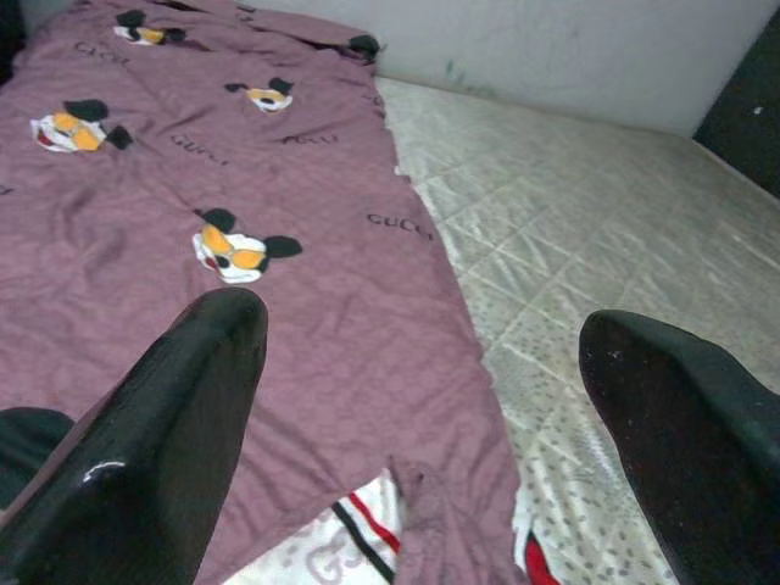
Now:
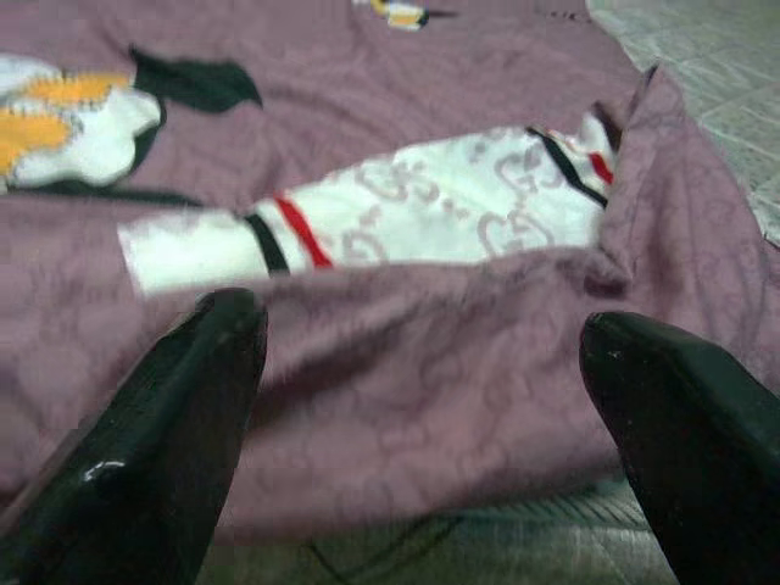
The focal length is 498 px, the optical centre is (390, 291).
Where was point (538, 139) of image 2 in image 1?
[341, 523]
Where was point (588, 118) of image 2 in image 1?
[385, 474]
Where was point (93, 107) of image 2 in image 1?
out of view
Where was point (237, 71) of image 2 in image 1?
[72, 423]
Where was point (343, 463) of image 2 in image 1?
out of view
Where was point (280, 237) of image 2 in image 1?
out of view
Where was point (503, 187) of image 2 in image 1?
out of view
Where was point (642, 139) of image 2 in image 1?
[416, 539]
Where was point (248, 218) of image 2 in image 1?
out of view
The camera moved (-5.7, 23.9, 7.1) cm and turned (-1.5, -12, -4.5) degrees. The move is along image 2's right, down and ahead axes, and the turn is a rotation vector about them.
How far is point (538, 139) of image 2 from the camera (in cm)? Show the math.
In image 1: (341, 523)
Lens distortion: small
With the camera's turn undone = (341, 523) rotated by (1.5, 12, 4.5) degrees = (428, 506)
Disparity in y = 506 - 139 = 367 px
Pixels from centre = 506 - 291 = 215 px
Depth = (focal length * move down - pixels from centre * move ahead) / disparity = (498 * 23.9 - 215 * 7.1) / 367 = (11902.2 - 1526.5) / 367 = 10375.7 / 367 = 28.3 cm
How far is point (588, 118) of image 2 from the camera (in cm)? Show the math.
In image 1: (385, 474)
Lens distortion: small
With the camera's turn undone = (385, 474) rotated by (1.5, 12, 4.5) degrees = (476, 465)
Disparity in y = 465 - 118 = 347 px
Pixels from centre = 465 - 291 = 174 px
Depth = (focal length * move down - pixels from centre * move ahead) / disparity = (498 * 23.9 - 174 * 7.1) / 347 = (11902.2 - 1235.4) / 347 = 10666.8 / 347 = 30.7 cm
